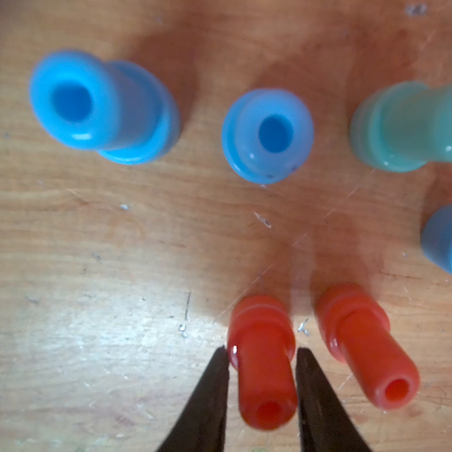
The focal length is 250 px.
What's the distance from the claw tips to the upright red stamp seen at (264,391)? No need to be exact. 2 cm
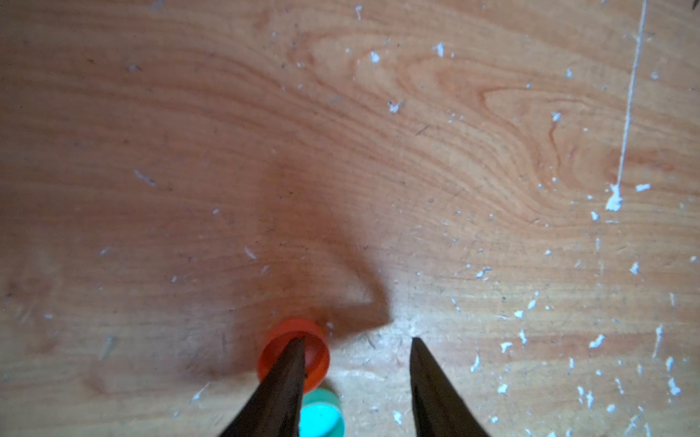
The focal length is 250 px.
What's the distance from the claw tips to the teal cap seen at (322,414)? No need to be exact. 3 cm
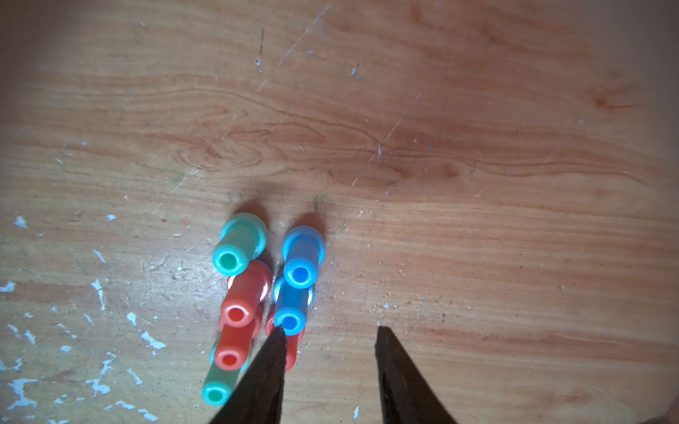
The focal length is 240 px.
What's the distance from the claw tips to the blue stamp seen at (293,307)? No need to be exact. 4 cm
